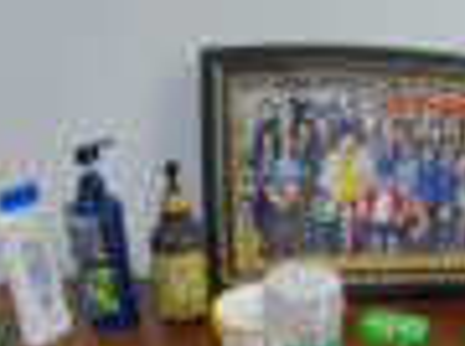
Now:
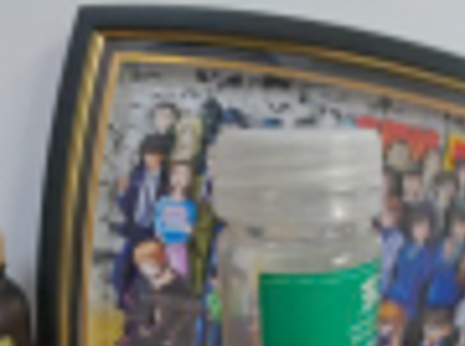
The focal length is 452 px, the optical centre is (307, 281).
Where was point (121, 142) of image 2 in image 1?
[242, 128]
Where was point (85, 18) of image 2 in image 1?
[207, 54]
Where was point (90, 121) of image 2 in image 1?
[223, 117]
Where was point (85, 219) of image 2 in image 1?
[230, 176]
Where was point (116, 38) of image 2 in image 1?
[230, 67]
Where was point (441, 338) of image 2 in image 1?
[451, 214]
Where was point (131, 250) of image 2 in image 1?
[262, 190]
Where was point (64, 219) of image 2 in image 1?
[217, 178]
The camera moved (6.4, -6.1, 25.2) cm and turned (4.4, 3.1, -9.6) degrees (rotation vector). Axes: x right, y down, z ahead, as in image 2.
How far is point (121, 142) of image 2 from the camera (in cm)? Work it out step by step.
Match in image 1: (242, 128)
Lens distortion: too large to triangulate
Depth by eye: about 32.2 cm
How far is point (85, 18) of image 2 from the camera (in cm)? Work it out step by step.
Match in image 1: (207, 54)
Lens distortion: too large to triangulate
Depth by eye: about 27.1 cm
